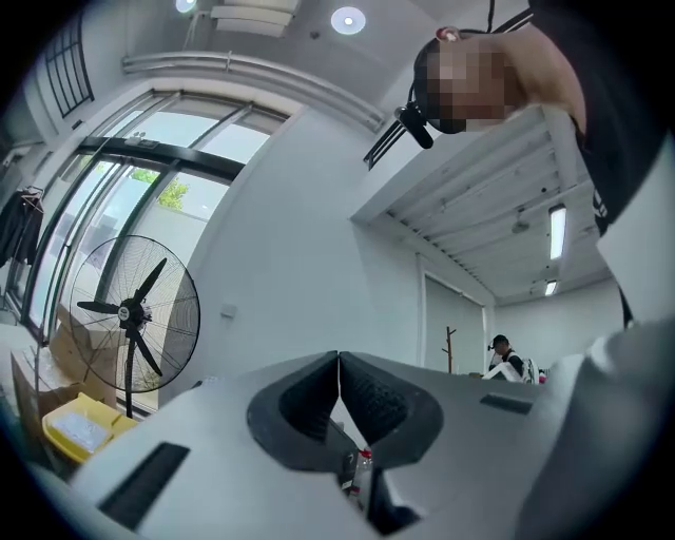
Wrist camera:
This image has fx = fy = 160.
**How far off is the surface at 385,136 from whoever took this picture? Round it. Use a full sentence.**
From where the picture was taken, the surface at 385,136 is about 2.02 m away.

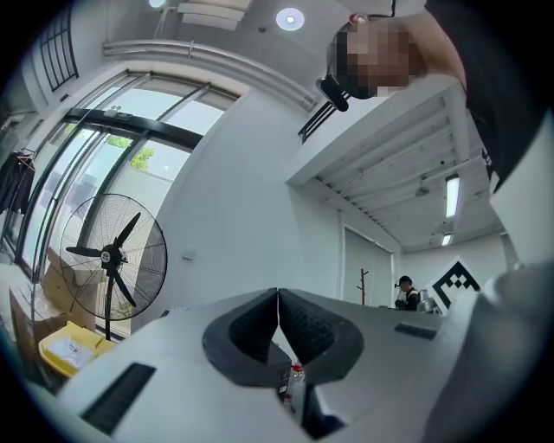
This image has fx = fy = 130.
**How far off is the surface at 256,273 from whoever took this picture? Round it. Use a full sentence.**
From where the picture was taken, the surface at 256,273 is about 1.41 m away.

